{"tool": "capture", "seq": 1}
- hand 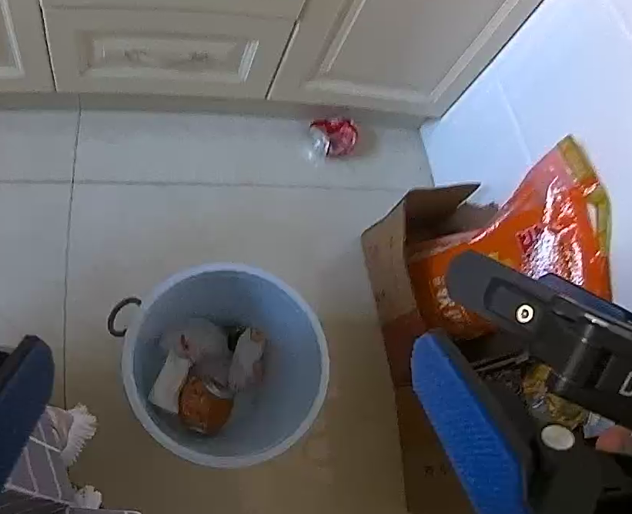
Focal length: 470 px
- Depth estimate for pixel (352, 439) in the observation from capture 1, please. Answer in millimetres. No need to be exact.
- ~836 millimeters
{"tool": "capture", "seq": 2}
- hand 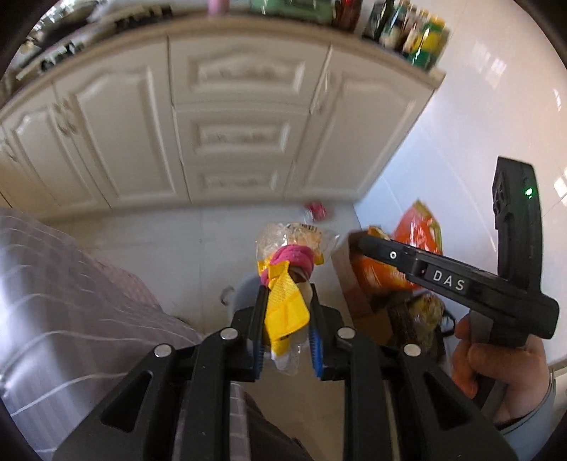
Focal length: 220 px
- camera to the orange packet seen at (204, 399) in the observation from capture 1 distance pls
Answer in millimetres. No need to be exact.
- ~711 millimeters
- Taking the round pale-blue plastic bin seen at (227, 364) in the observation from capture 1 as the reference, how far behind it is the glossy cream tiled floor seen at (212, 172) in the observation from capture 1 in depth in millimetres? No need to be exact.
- ~151 millimeters
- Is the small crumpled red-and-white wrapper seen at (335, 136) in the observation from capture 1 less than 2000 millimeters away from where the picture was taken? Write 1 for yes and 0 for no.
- 1
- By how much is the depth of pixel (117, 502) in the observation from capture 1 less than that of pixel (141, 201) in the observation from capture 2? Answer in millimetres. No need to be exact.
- 143 millimeters
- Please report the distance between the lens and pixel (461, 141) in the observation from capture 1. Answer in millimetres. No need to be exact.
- ~988 millimeters
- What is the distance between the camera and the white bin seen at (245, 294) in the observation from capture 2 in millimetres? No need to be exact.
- ~615 millimeters
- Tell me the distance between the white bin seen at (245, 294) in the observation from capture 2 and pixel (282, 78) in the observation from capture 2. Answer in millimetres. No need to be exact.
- ~620 millimeters
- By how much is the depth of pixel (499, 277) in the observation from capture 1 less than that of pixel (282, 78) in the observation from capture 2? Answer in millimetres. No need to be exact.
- 328 millimeters
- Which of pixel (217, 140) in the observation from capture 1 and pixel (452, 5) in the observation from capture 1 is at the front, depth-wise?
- pixel (452, 5) in the observation from capture 1
